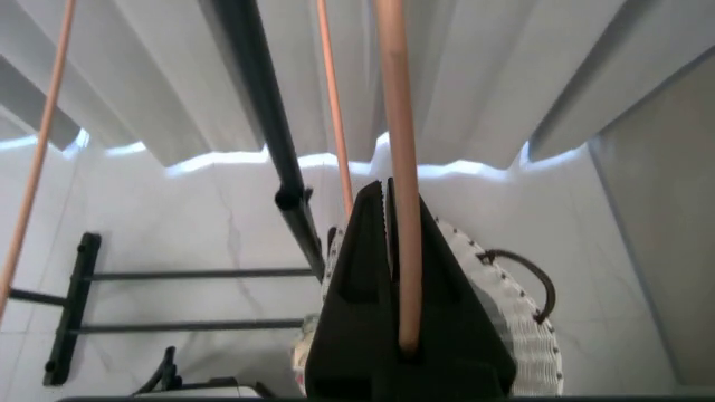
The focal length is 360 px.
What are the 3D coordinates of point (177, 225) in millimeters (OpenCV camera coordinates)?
(-544, 74, 1104)

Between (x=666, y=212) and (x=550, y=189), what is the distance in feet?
0.998

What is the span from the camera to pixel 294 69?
76.3 cm

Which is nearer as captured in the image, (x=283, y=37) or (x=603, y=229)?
(x=283, y=37)

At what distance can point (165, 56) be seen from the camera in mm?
740

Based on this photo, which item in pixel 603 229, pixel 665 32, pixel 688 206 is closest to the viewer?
pixel 665 32

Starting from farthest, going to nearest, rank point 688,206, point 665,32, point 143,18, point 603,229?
point 603,229 > point 688,206 > point 665,32 > point 143,18

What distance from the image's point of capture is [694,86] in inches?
36.13

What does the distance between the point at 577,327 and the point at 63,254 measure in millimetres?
1519

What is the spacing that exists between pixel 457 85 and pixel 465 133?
191 millimetres

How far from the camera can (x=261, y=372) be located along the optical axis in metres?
0.967

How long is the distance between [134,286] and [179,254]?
150mm

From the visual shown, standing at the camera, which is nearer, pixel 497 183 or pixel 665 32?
pixel 665 32

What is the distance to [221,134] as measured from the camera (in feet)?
3.239

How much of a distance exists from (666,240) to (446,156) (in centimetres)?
65.5

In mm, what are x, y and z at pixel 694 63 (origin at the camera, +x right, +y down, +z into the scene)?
(879, -356, 914)

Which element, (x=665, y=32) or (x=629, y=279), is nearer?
(x=665, y=32)

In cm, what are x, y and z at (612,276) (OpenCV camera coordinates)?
(78.0, 22.8, 107.0)

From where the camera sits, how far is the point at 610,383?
961 mm

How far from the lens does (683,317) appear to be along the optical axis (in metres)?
0.949

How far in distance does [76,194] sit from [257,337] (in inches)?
29.03

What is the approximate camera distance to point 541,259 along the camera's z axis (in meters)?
1.088

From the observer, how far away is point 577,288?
1055 millimetres
